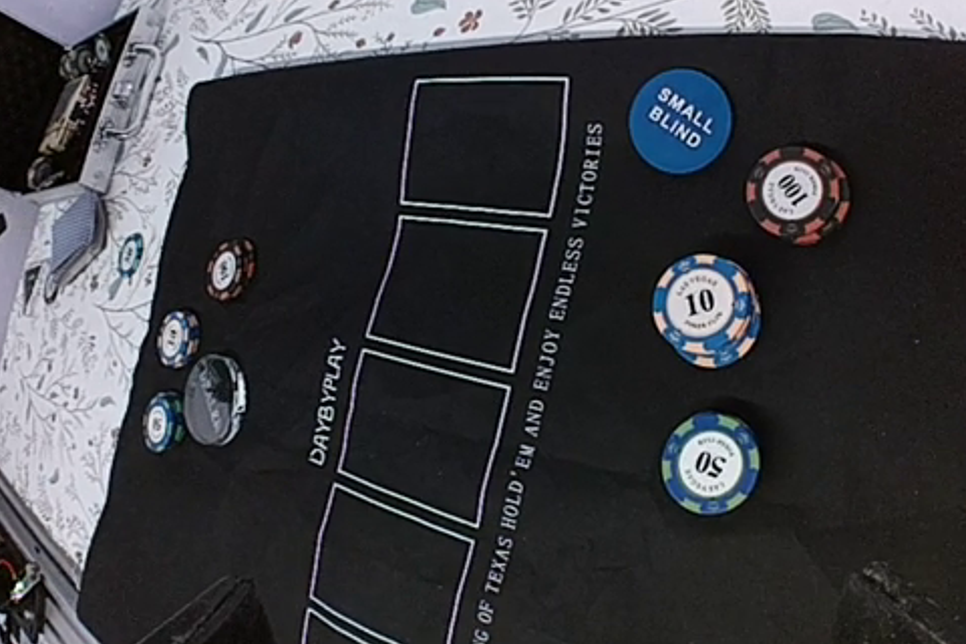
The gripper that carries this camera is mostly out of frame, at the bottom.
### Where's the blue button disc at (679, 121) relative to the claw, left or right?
right

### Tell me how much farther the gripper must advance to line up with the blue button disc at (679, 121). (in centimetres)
24.1 centimetres

